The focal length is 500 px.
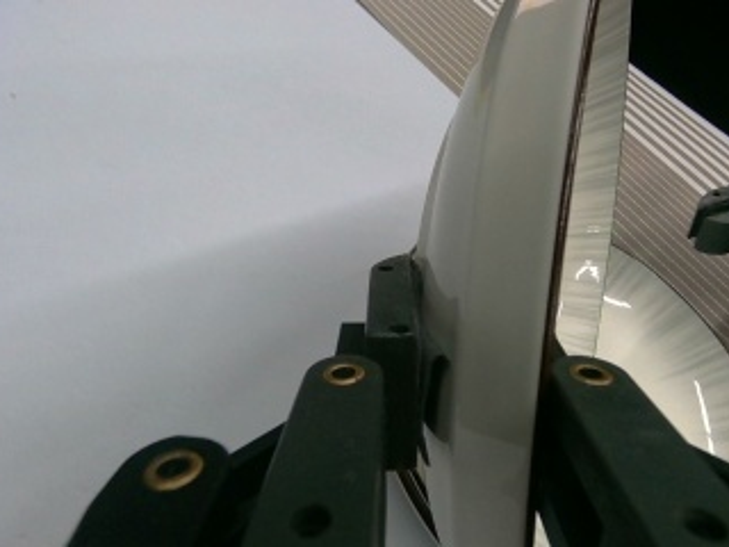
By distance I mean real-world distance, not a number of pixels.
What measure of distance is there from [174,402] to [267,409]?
33 millimetres

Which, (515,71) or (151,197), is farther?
(151,197)

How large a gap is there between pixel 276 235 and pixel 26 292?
102 mm

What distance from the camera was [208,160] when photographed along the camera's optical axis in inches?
10.10

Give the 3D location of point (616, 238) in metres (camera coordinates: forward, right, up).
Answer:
(0.326, 0.171, 0.024)

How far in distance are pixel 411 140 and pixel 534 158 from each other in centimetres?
26.7

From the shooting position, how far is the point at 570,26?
6.5cm

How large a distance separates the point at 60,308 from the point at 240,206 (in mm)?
90

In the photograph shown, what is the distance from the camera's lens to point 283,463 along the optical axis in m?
0.057

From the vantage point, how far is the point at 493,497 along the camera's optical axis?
73mm

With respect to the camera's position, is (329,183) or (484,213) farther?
(329,183)

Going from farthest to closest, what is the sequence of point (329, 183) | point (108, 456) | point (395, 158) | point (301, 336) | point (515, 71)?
point (395, 158), point (329, 183), point (301, 336), point (108, 456), point (515, 71)

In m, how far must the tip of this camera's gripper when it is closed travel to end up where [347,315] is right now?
0.116

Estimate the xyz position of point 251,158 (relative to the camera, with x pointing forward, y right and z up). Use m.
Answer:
(0.267, -0.060, 0.061)

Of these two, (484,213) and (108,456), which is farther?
(108,456)

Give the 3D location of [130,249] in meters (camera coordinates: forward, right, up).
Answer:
(0.212, -0.098, 0.010)

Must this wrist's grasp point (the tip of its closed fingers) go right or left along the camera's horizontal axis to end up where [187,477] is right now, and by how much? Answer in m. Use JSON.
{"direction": "left", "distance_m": 0.036}

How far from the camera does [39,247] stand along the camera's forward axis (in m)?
0.201

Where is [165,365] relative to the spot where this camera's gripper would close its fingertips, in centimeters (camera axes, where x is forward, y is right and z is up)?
(7.5, -8.9, -2.7)

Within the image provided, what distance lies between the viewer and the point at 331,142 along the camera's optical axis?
29.7 centimetres

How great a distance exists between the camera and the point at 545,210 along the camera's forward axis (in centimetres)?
6.6

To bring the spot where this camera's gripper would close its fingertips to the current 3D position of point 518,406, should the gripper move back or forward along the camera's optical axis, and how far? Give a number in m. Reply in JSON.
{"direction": "back", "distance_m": 0.043}

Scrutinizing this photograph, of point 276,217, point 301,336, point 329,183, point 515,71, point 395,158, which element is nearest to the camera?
point 515,71

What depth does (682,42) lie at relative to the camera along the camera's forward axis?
0.687 metres

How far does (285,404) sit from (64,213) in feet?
0.407

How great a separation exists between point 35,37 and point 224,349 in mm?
212

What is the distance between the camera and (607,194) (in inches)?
7.98
